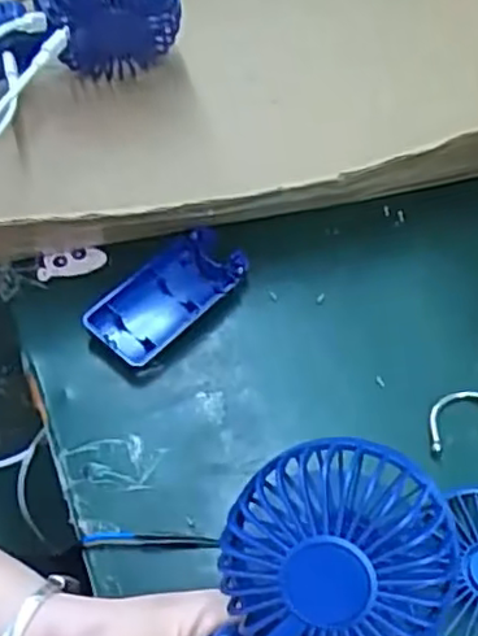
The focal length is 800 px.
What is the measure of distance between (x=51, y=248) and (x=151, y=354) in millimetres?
90

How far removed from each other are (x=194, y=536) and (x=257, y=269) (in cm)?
16.4

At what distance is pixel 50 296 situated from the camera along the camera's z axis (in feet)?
1.52

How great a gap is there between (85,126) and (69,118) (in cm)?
1.2

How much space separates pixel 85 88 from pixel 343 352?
24.5 cm

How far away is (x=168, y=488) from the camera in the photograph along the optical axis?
0.40 meters

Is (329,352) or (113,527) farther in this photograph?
(329,352)

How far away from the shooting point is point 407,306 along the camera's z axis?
459 millimetres

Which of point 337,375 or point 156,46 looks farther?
point 156,46

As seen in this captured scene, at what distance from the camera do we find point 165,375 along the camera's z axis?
44.2cm

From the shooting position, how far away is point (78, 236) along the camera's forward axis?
0.46 meters

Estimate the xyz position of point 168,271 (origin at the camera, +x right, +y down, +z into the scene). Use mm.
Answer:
(-40, -25, 462)

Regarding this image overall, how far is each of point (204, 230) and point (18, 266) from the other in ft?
0.36

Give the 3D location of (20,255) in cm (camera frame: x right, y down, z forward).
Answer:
(-12.4, -3.4, 46.2)

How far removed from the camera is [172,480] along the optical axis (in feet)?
1.33

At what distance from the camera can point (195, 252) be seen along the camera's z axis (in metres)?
0.47

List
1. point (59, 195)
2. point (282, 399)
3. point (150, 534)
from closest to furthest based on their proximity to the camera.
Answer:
point (150, 534)
point (282, 399)
point (59, 195)

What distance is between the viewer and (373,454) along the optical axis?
29.2cm

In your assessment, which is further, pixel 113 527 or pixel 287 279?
pixel 287 279

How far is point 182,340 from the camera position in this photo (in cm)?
45.2

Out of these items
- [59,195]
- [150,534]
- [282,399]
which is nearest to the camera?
[150,534]

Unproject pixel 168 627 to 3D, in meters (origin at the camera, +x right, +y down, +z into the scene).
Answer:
(-0.028, 0.123, 0.306)

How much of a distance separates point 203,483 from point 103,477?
52 mm
